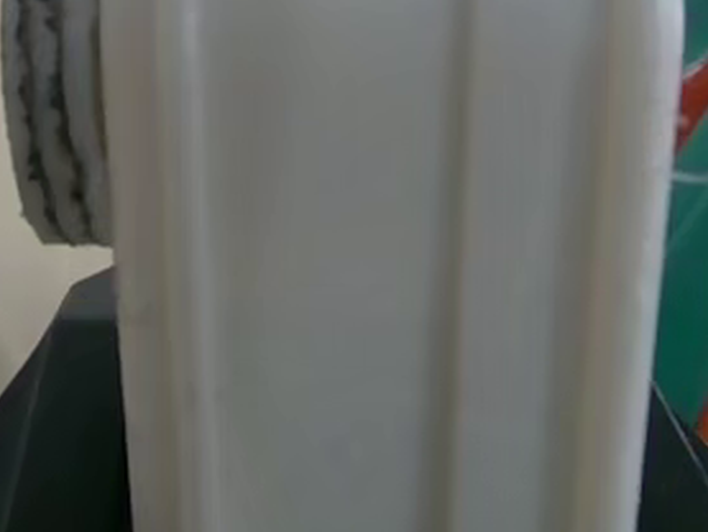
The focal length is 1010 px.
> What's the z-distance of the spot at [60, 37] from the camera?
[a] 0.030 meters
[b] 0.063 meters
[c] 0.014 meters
b
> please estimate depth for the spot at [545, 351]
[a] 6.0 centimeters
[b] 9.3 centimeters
a
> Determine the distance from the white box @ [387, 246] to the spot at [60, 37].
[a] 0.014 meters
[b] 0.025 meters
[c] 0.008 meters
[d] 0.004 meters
b
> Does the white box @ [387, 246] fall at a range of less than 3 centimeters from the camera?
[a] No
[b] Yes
a
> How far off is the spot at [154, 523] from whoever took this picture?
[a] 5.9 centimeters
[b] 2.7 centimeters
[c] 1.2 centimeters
a
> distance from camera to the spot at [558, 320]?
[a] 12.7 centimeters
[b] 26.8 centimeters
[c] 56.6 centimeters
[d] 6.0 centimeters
d
